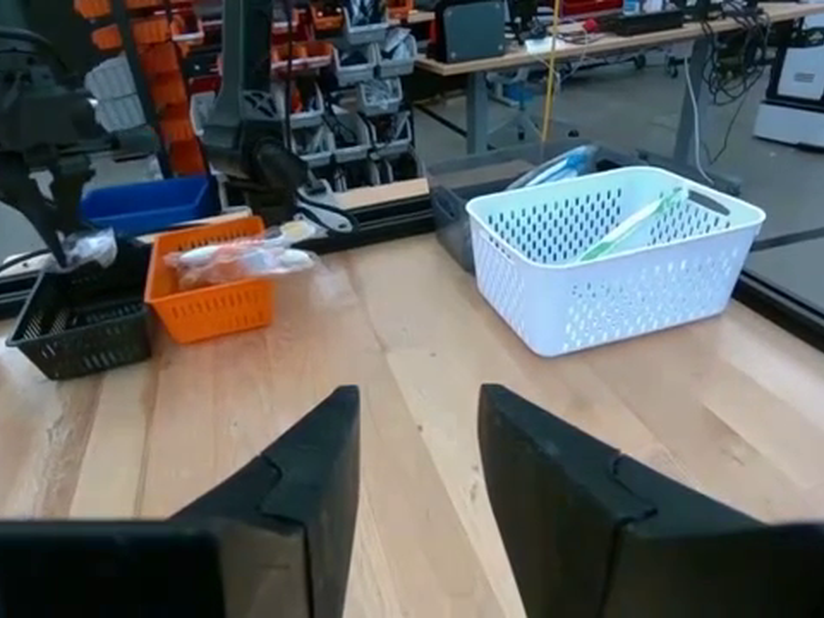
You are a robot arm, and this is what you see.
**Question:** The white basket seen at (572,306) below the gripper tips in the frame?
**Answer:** no

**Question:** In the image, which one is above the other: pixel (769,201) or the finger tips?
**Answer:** pixel (769,201)

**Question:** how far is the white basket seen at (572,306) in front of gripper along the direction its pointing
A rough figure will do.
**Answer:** 11 inches

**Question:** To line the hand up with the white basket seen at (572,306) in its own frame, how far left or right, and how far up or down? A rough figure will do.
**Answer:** right 5 inches, down 3 inches

